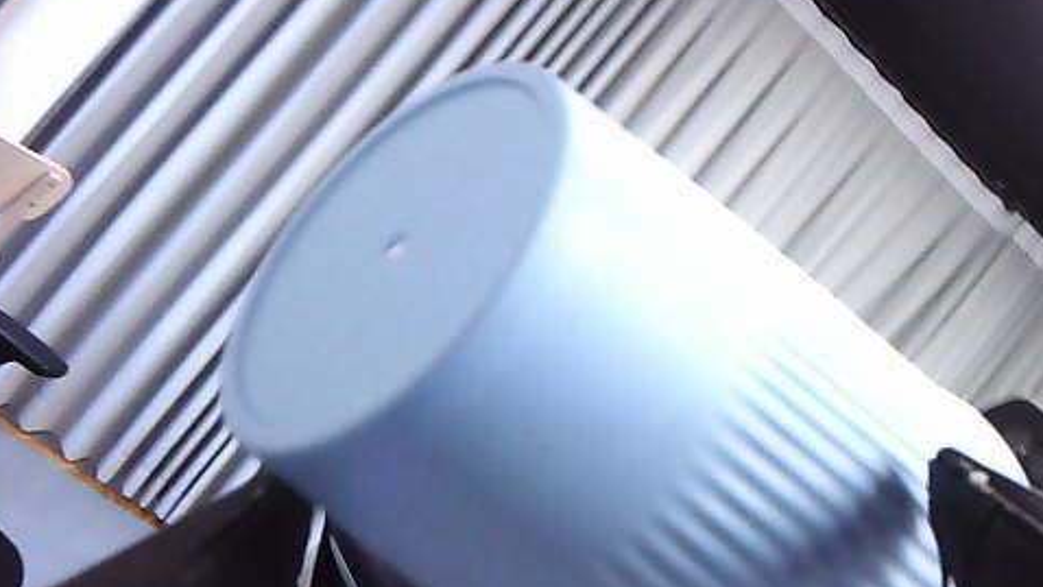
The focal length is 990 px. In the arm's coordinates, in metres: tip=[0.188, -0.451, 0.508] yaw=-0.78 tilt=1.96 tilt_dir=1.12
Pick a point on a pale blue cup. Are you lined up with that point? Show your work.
Pale blue cup: at (564, 415)
Going straight down, the gripper lands at: (622, 485)
Error right in the image ≈ -0.011 m
Error up in the image ≈ -0.015 m (measured parallel to the ground, though from here the point appears above the landing spot)
Image right, in the arm's axes = (cos(yaw), sin(yaw)) = (cos(-0.78), sin(-0.78)) = (0.711, -0.703)
Image up, in the arm's axes = (-sin(yaw), cos(yaw)) = (0.703, 0.711)
Move = error right × image right + error up × image up = -0.011 × (0.711, -0.703) + (-0.015) × (0.703, 0.711) = (-0.018, -0.003) m
New position = tip + move = (0.188, -0.451) + (-0.018, -0.003) = (0.170, -0.454) m
Length of the move = √((-0.018)² + (-0.003)²) = 0.018 m
Lined up (within 0.02 m)? 0.018 < 0.02, so yes
